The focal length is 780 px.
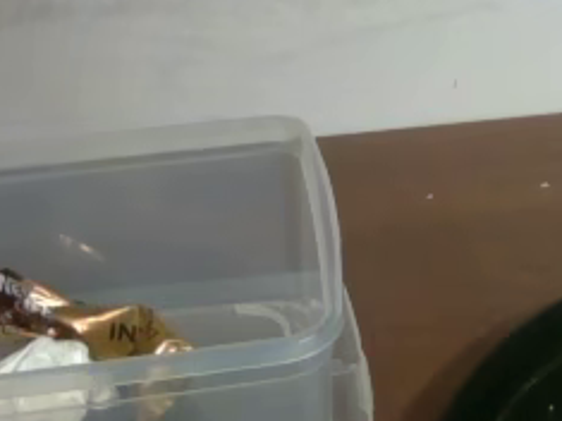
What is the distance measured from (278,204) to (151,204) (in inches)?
2.57

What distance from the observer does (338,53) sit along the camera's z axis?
23.85 inches

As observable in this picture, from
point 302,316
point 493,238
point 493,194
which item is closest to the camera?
point 302,316

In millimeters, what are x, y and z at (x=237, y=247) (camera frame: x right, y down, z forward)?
(-22, 20, 425)

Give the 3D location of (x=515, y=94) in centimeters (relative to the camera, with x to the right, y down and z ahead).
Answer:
(19.2, -9.4, 62.1)

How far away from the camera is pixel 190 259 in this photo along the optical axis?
0.431 m

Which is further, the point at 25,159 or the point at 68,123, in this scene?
the point at 68,123

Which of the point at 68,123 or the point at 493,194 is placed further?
the point at 68,123

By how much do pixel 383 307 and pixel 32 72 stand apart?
347 millimetres

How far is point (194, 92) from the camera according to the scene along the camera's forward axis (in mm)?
619

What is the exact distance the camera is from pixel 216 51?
60.5 cm

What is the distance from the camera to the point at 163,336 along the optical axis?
14.28 inches

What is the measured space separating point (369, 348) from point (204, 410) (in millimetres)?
158

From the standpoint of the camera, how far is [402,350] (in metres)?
0.387

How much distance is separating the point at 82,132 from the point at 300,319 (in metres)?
0.302

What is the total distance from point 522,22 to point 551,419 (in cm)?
36.5

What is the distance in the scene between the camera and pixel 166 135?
1.312ft

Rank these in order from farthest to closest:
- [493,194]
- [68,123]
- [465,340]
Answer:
[68,123] > [493,194] > [465,340]

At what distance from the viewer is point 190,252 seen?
0.427 meters

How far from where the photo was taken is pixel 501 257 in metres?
0.450

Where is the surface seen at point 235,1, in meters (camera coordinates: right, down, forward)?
(-0.032, -0.155, 0.586)

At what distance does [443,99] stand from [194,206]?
0.289m
